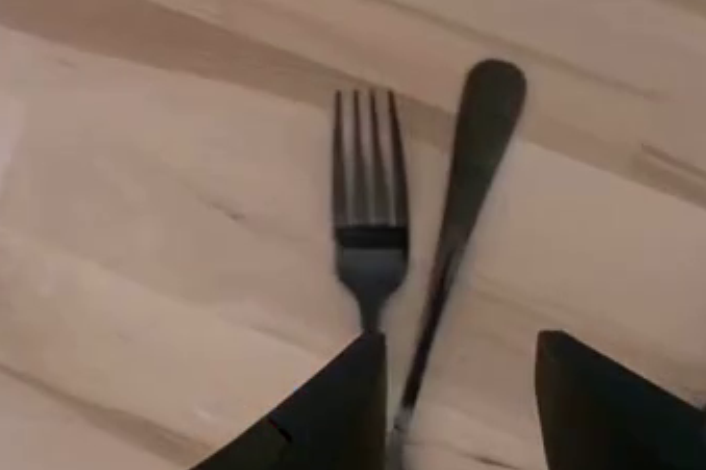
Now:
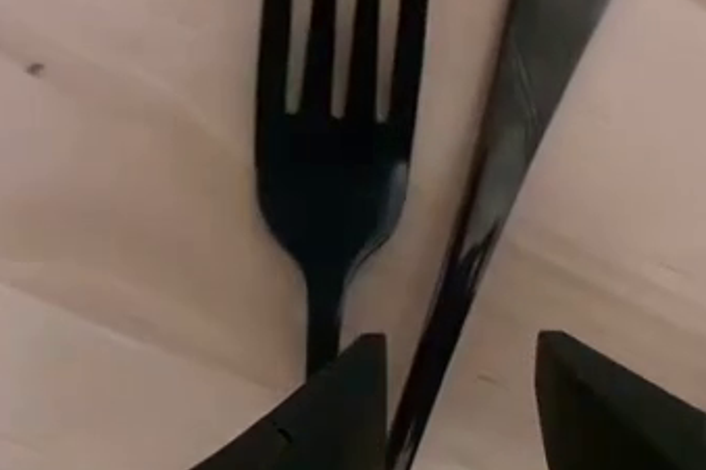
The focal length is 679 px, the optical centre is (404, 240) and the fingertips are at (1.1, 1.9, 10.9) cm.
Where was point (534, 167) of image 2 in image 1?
[470, 244]
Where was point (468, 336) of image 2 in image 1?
[444, 334]
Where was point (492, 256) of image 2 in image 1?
[455, 292]
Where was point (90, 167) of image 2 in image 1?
[260, 259]
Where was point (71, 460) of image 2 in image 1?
[248, 403]
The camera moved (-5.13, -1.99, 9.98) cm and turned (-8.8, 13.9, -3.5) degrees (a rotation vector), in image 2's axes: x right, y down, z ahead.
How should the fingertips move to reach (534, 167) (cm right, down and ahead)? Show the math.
In image 1: (470, 244)
Lens distortion: small
Without the rotation = (470, 244) rotated by (8.8, -13.9, 3.5) degrees = (307, 137)
Parallax in x = 307 − 534 = -227 px
Pixels from centre = 307 − 404 = -97 px
Depth = (focal length × move right − pixels from centre × move ahead) ÷ parallax = (679 × (-5.13) − (-97) × 9.98) ÷ (-227) = (-3483.27 − (-968.06)) ÷ (-227) = -2515.21 ÷ (-227) = 11.1 cm
Right of the camera = (x − centre x) × depth ÷ focal length = (534 − 404) × 11.1 ÷ 679 = 2.1 cm
Down from the camera = (y − centre y) × depth ÷ focal length = (167 − 240) × 11.1 ÷ 679 = -1.2 cm
Offset = (right, down, depth) − fingertips = (2.1, -1.2, 11.1) − (1.1, 1.9, 10.9) = (1.0, -3.1, 0.2) cm
If I closed now, would that point be between the fingertips? no
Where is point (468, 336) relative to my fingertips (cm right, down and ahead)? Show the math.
In image 1: (444, 334)
Lens distortion: small
Without the rotation = (444, 334) rotated by (8.8, -13.9, 3.5) degrees = (275, 227)
Parallax in x = 275 − 468 = -193 px
Pixels from centre = 275 − 404 = -129 px
Depth = (focal length × move right − pixels from centre × move ahead) ÷ parallax = (679 × (-5.13) − (-129) × 9.98) ÷ (-193) = (-3483.27 − (-1287.42)) ÷ (-193) = -2195.85 ÷ (-193) = 11.4 cm
Right of the camera = (x − centre x) × depth ÷ focal length = (468 − 404) × 11.4 ÷ 679 = 1.1 cm
Down from the camera = (y − centre y) × depth ÷ focal length = (336 − 240) × 11.4 ÷ 679 = 1.6 cm
Offset = (right, down, depth) − fingertips = (1.1, 1.6, 11.4) − (1.1, 1.9, 10.9) = (0.0, -0.3, 0.5) cm
If I closed now, would that point be between the fingertips? yes
